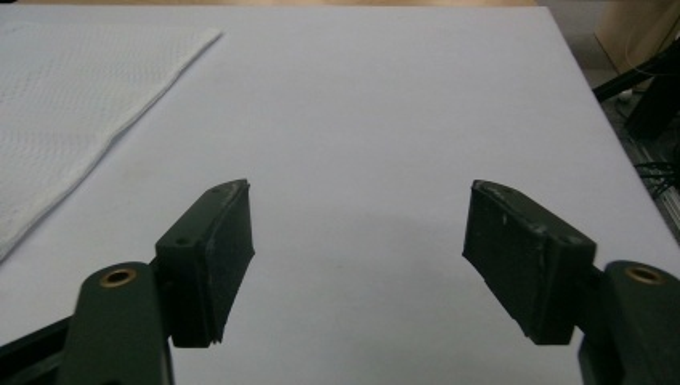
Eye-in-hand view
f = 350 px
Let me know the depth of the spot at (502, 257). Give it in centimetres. About 8 cm.
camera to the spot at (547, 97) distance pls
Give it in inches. Depth: 9 in.
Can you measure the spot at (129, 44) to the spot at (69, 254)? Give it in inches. My estimate is 12 in.
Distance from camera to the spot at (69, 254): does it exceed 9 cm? yep
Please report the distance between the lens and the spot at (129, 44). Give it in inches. It's 16 in away.
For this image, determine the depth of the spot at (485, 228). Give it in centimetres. The spot at (485, 228) sits about 9 cm away.
